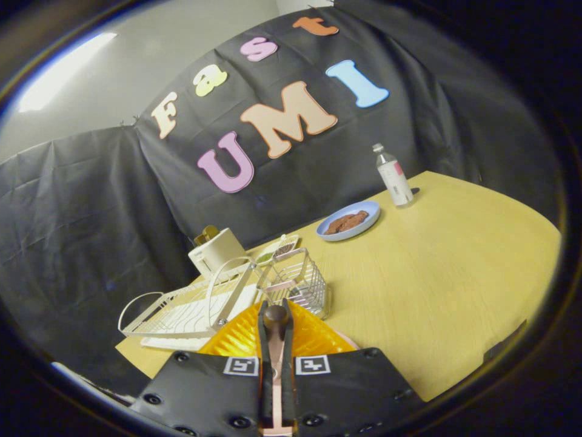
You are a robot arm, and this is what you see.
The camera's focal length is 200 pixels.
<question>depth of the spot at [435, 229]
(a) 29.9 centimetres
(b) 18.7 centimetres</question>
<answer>a</answer>
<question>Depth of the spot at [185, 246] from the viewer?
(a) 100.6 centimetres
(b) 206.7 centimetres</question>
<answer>a</answer>
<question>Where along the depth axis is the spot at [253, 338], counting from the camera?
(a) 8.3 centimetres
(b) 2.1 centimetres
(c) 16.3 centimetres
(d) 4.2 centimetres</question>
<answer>a</answer>
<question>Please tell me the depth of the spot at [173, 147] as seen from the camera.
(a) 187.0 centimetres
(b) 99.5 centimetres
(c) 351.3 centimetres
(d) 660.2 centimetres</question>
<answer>b</answer>
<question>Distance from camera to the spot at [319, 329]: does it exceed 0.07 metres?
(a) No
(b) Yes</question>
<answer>b</answer>
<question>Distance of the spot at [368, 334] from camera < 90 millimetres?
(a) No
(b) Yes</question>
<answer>a</answer>
